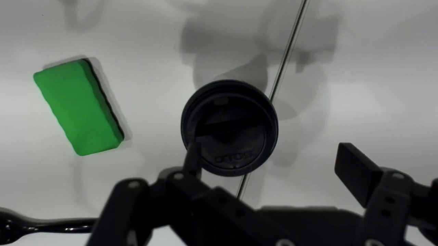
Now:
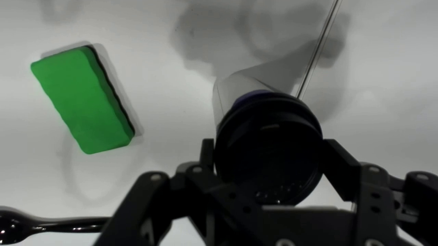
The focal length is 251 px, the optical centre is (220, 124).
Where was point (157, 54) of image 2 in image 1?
[144, 66]
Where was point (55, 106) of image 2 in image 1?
[53, 112]
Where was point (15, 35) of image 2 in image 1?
[21, 49]
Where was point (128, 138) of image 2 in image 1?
[118, 141]
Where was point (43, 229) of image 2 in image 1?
[36, 230]
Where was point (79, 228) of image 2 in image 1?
[71, 228]
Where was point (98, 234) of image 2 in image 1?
[88, 235]
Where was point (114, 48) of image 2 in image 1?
[107, 61]
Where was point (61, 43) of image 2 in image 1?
[61, 56]
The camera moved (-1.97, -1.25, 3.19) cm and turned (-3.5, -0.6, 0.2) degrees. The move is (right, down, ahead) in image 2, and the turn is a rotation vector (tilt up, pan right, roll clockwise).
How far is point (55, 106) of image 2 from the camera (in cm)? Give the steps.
Same point in image 1: (53, 112)
Lens distortion: small
Without the rotation = (53, 112) rotated by (3.5, 0.6, -0.2) degrees = (56, 97)
Disparity in y = 97 - 106 = -9 px, too small to triangulate
Depth ≈ 24.2 cm
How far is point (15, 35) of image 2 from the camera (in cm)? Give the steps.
Same point in image 1: (21, 49)
Lens distortion: small
Without the rotation = (21, 49) rotated by (3.5, 0.6, -0.2) degrees = (21, 33)
Disparity in x = 21 - 15 = 6 px, too small to triangulate
Depth ≈ 23.1 cm
